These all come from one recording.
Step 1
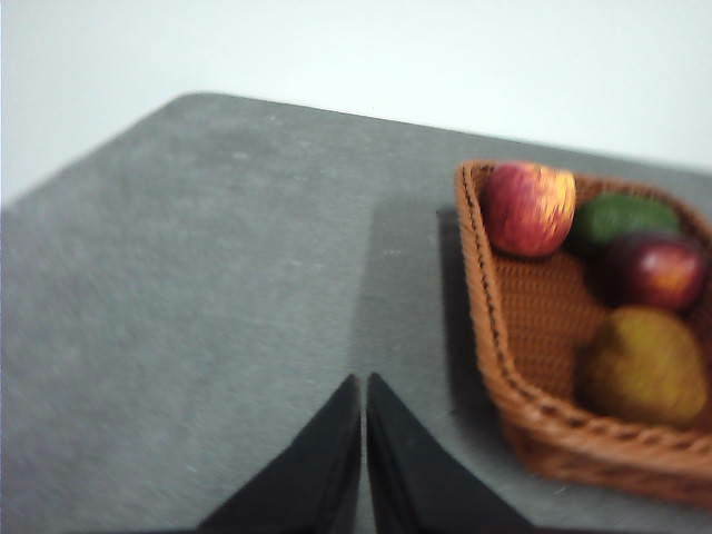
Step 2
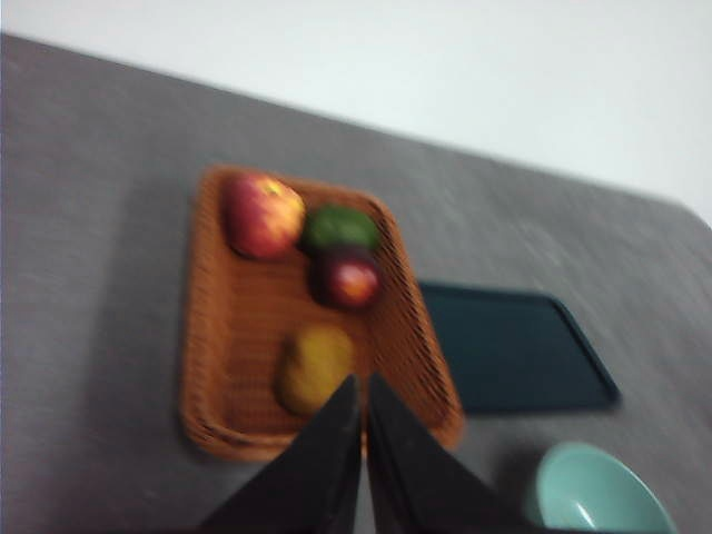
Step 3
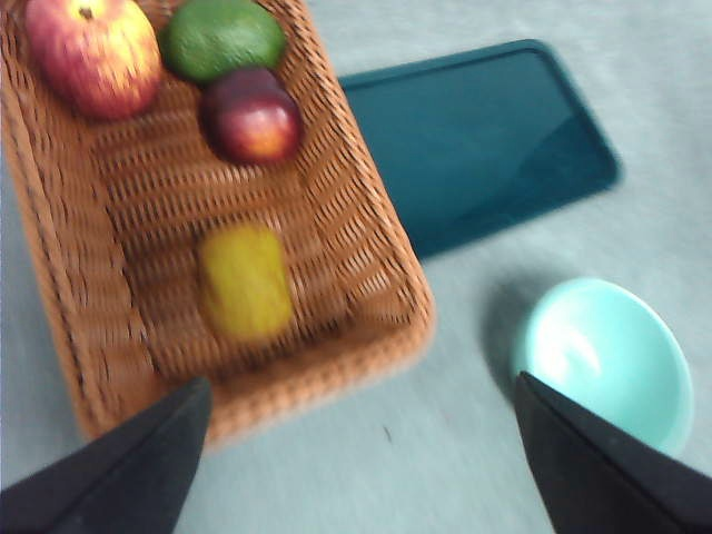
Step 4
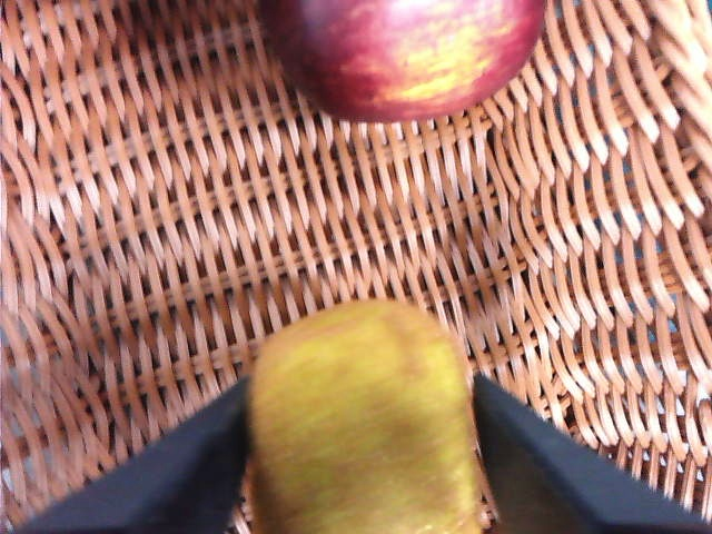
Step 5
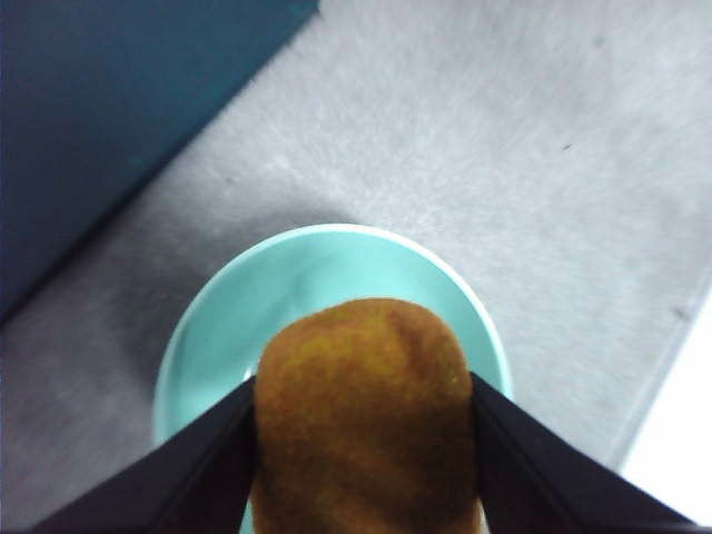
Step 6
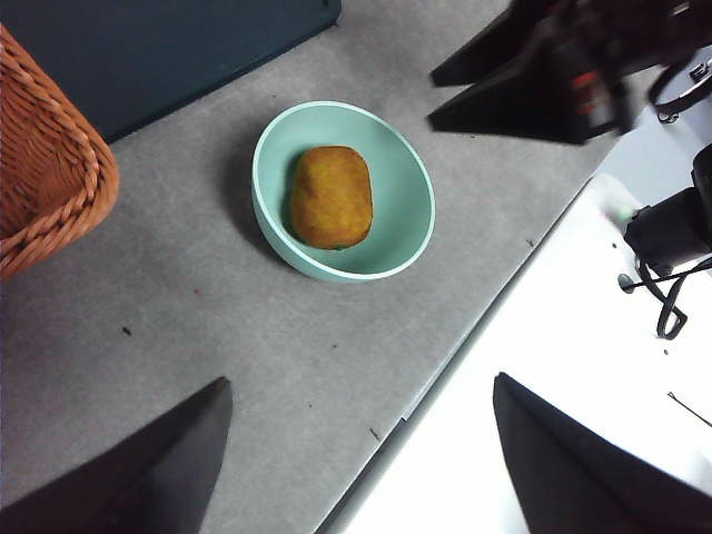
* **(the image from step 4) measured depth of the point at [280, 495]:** 0.100m
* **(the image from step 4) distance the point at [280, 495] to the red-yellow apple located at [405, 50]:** 0.094m
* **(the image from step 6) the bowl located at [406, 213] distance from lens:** 0.345m
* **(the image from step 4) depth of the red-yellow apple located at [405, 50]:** 0.106m
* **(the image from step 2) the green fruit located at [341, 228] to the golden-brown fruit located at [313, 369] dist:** 0.163m
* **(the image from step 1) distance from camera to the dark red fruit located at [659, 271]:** 0.326m
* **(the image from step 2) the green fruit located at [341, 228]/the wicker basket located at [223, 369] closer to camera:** the wicker basket
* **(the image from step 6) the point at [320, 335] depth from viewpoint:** 0.327m
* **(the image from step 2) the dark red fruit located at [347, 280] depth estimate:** 0.437m
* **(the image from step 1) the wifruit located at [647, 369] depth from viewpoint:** 0.249m
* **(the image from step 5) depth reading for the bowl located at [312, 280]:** 0.213m
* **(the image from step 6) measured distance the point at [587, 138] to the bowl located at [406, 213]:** 0.128m
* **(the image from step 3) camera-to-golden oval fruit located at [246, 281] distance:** 0.286m
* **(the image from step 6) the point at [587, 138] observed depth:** 0.249m
